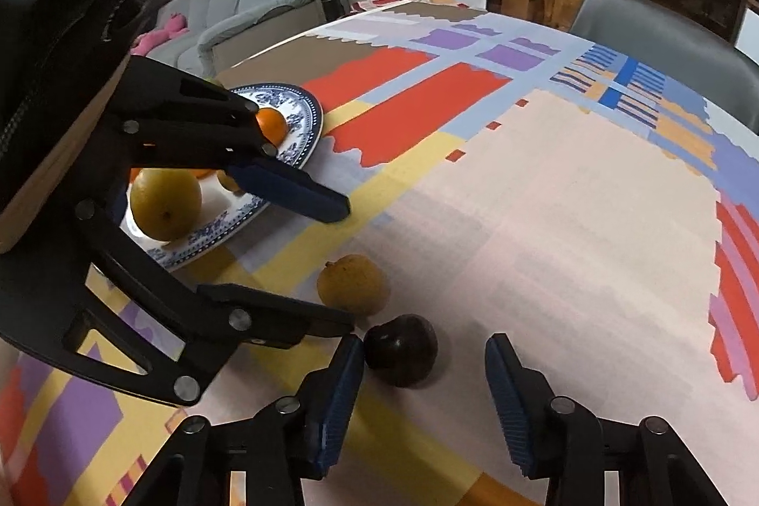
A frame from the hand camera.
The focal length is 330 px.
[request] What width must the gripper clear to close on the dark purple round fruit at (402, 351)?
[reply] 2.6 centimetres.
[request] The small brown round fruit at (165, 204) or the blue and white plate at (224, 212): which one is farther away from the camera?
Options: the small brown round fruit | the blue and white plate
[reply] the blue and white plate
